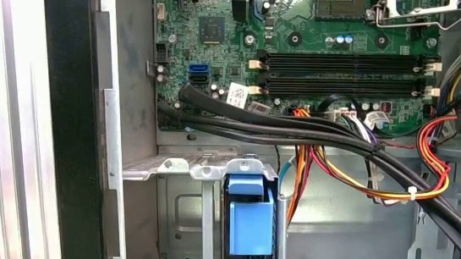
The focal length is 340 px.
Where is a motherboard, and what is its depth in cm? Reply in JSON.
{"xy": [270, 39], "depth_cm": 28.6}
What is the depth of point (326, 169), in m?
0.240
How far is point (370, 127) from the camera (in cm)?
28.4
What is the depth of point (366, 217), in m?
0.328
